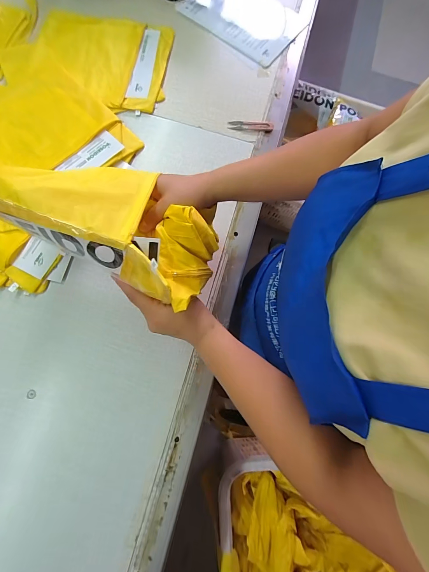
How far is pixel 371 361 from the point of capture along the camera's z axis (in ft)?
0.649

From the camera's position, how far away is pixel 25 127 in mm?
520

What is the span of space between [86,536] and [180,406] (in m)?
0.222

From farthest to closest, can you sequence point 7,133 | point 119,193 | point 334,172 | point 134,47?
1. point 134,47
2. point 7,133
3. point 119,193
4. point 334,172

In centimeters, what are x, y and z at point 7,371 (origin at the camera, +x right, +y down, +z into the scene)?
(-36.1, 14.1, 47.5)

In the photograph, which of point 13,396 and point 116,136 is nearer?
point 13,396

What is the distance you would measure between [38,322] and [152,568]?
0.413m

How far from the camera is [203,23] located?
0.639 meters

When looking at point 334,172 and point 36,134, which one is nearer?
point 334,172

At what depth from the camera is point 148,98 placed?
574mm

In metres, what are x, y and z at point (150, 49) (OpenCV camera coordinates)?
(-0.160, -0.587, 0.600)

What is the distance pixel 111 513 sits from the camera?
1.522ft

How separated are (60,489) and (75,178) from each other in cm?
47.1

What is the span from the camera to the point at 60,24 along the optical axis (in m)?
0.567

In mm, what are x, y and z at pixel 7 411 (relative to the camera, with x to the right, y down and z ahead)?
(-351, 203, 470)

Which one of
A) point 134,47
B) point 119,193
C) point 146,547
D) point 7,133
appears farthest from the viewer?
point 134,47

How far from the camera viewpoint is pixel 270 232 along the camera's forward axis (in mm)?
618

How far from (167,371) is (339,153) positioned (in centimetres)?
42.3

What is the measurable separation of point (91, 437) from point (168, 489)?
0.146 metres

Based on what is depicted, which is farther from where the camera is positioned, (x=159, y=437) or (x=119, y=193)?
(x=159, y=437)

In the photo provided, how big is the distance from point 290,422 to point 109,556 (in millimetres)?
381

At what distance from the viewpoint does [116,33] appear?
58.6 centimetres

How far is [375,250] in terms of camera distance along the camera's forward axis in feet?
0.713
